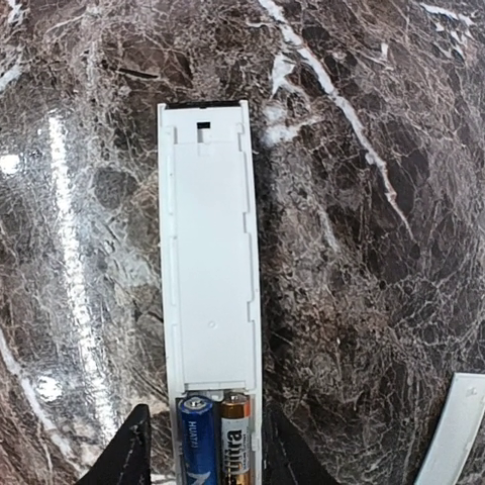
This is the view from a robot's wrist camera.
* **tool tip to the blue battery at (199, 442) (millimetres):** 8
